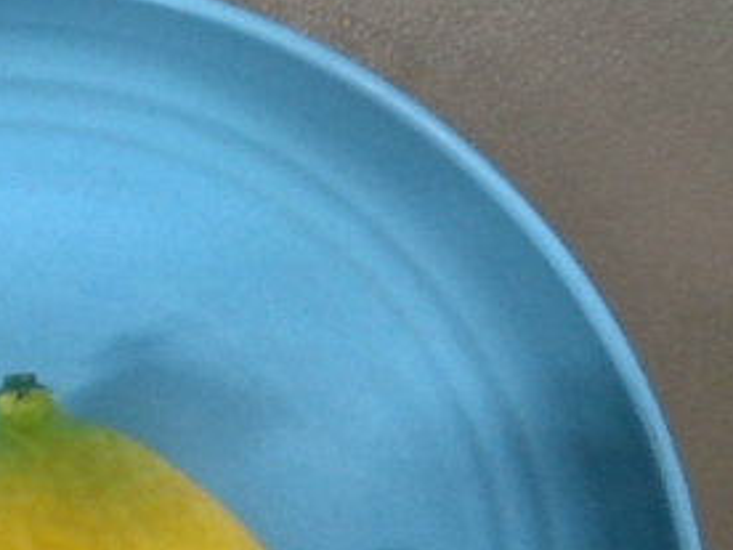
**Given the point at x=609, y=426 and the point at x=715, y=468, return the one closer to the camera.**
The point at x=609, y=426

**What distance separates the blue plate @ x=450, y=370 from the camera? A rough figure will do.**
15cm

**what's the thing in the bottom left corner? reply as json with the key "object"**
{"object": "lemon"}

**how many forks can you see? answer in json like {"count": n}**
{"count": 0}

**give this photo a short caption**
yellow fruit on a blue plate

